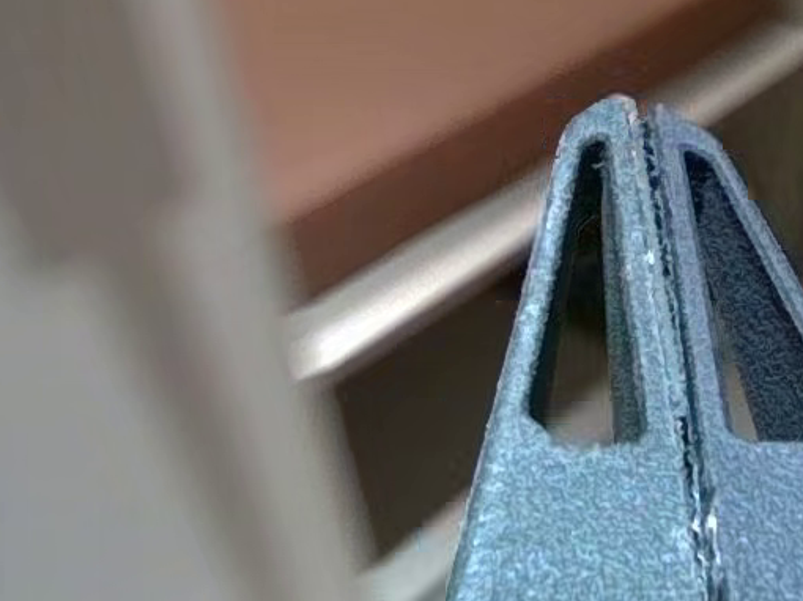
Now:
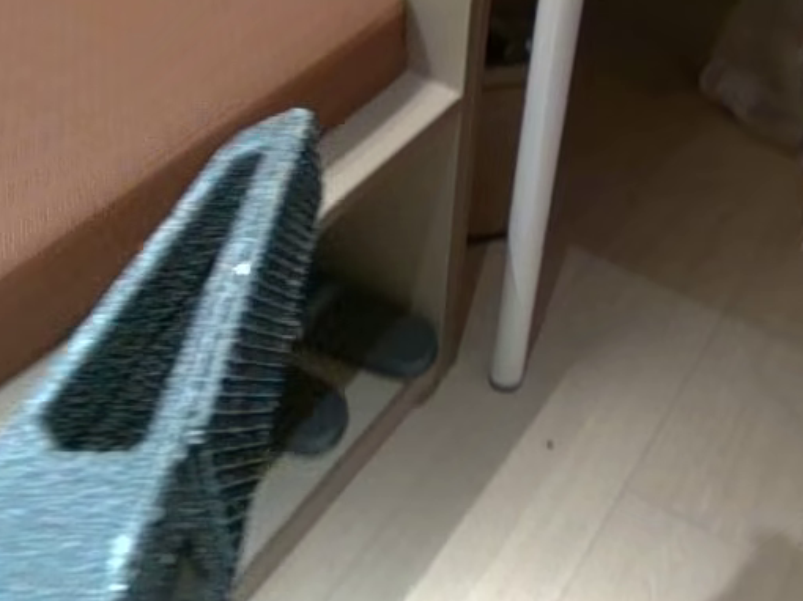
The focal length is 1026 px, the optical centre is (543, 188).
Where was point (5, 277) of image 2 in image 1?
[447, 138]
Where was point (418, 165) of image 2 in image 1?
[778, 110]
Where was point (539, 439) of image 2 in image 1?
out of view
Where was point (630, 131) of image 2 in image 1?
out of view
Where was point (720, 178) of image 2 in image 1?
out of view
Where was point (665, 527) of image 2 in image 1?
out of view
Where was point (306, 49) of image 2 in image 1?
out of view
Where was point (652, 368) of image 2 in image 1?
out of view
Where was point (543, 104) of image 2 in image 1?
out of view
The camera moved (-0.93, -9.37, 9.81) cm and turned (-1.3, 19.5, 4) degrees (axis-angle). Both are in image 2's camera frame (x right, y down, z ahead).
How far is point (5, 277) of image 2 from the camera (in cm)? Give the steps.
In image 1: (447, 138)
Lens distortion: small
Corrected for the turn = (447, 138) rotated by (1.3, -19.5, -4) degrees = (63, 129)
Shift in y = 129 - 277 = -148 px
Pixels from centre = 129 - 188 = -59 px
Depth = (focal length · move down - pixels from centre · move ahead) / shift = (1026 · (-9.37) - (-59) · 9.81) / (-148) = (-9613.62 - (-578.79)) / (-148) = -9034.83 / (-148) = 61.0 cm
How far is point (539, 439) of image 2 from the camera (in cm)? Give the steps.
In image 1: out of view, so can't triangulate
Estimated depth ≈ 118.9 cm
